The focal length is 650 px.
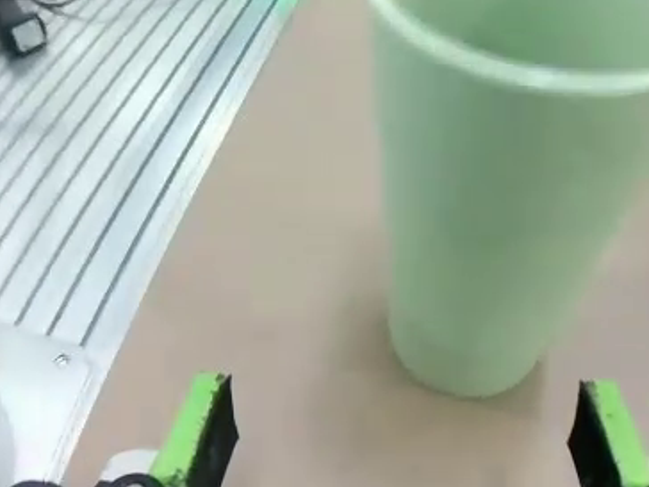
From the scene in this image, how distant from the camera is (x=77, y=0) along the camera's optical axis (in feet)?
2.413

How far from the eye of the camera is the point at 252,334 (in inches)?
10.65

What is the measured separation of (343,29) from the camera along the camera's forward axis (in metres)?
0.412

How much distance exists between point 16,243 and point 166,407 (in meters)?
0.310

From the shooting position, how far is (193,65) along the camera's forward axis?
2.063 feet

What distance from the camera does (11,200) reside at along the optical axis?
519mm

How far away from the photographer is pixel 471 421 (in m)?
0.242

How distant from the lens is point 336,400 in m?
0.250

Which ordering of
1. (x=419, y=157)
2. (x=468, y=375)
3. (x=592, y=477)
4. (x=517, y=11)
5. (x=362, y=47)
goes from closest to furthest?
(x=592, y=477) < (x=419, y=157) < (x=517, y=11) < (x=468, y=375) < (x=362, y=47)

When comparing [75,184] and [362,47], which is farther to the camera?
[75,184]

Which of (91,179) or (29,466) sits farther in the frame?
(91,179)

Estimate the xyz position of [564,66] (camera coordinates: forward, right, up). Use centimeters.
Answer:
(19.4, 7.8, 5.7)

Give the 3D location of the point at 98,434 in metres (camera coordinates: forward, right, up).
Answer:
(0.241, -0.091, -0.077)

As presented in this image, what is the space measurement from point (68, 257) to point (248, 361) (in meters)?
0.275

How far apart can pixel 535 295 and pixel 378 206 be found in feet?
0.453

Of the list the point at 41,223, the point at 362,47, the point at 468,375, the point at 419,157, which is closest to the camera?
the point at 419,157

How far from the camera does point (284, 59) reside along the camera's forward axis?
0.391 metres

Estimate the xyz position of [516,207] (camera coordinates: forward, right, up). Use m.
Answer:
(0.150, 0.046, 0.008)

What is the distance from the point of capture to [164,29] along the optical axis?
0.677 m

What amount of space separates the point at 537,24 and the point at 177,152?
0.408m

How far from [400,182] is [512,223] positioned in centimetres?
3.4

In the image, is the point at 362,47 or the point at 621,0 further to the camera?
the point at 362,47

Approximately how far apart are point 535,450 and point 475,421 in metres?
0.027
